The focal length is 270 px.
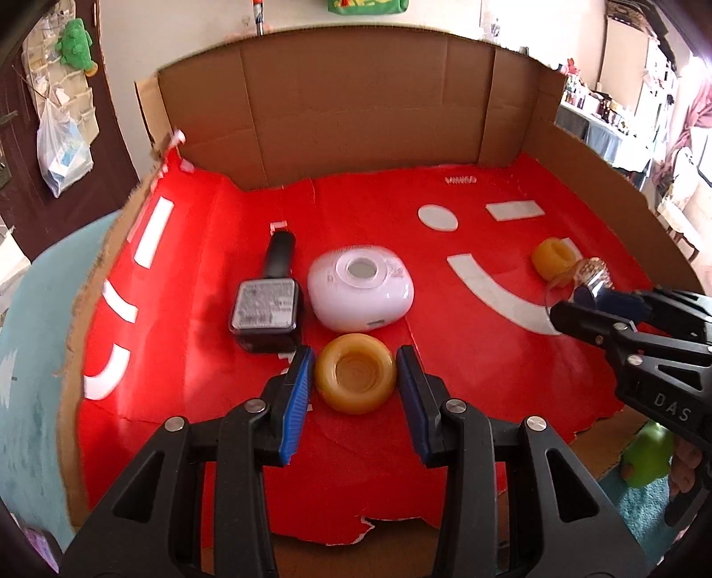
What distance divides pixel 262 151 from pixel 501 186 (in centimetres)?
22.9

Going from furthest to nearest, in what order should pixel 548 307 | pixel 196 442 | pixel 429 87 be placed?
pixel 429 87
pixel 548 307
pixel 196 442

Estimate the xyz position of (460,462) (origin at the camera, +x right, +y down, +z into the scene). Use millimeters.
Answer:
(27, 45, 54)

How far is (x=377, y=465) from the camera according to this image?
9.7 centimetres

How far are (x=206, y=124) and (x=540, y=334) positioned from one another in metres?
0.28

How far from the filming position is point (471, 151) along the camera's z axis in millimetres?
240

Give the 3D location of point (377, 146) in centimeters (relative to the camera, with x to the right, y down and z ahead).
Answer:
(2.1, -12.2, 22.3)

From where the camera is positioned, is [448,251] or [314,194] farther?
[314,194]

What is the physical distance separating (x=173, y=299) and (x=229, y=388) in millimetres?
57

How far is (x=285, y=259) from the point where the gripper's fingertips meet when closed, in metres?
0.07

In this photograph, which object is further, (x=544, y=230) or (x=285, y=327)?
(x=544, y=230)

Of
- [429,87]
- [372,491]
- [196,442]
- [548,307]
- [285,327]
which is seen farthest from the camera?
[429,87]

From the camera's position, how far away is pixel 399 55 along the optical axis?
158mm

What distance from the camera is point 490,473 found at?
48 mm

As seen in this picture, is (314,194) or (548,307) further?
(314,194)

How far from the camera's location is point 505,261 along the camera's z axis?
172 millimetres

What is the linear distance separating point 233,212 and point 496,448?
0.22 meters

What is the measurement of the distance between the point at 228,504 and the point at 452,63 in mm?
288

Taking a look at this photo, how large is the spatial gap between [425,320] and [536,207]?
0.18 metres

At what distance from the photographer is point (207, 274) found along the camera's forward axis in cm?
14.6

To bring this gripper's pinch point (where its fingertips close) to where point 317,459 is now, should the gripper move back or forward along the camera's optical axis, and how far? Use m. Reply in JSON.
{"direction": "back", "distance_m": 0.031}

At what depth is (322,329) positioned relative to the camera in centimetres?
14.0

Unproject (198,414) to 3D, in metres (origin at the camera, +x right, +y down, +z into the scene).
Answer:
(-0.069, 0.058, 0.099)

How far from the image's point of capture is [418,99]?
19.2 centimetres

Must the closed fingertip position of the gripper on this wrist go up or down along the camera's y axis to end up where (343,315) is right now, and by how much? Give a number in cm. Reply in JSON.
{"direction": "up", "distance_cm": 2.0}

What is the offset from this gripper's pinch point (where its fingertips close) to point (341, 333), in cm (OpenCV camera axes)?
(-0.6, -1.0, 0.7)

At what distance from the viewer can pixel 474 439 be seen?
6.1 cm
